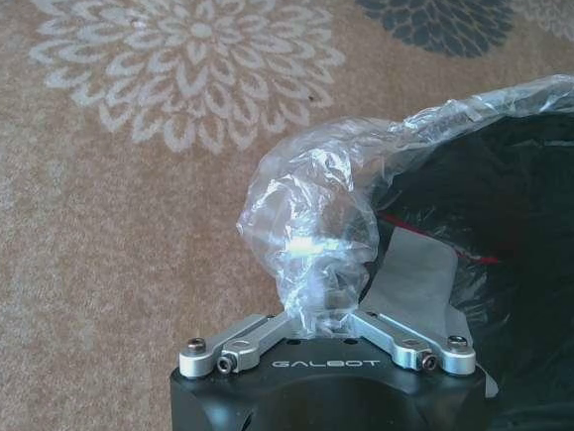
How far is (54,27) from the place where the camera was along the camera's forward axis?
54.0cm

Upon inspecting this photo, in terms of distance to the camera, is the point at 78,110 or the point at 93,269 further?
the point at 78,110

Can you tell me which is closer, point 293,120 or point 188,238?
point 188,238

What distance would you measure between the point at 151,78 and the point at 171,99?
0.143 feet

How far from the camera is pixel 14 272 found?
40.2 cm

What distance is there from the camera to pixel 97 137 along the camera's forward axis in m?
0.48

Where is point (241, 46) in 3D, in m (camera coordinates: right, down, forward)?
(-0.069, -0.259, 0.596)

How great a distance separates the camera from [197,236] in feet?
1.50

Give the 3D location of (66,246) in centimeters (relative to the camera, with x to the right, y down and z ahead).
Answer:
(-23.7, 3.3, 42.3)

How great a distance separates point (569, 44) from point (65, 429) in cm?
104.3

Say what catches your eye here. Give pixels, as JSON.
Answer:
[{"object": "clear bag", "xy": [310, 221]}]

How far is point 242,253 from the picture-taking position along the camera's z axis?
461 mm

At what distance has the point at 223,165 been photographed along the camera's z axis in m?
0.50

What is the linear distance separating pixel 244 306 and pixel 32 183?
277mm

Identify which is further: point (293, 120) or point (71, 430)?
point (293, 120)

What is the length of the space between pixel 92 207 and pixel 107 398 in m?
0.20

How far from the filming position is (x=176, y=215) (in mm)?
463

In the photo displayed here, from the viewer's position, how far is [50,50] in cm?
52.3
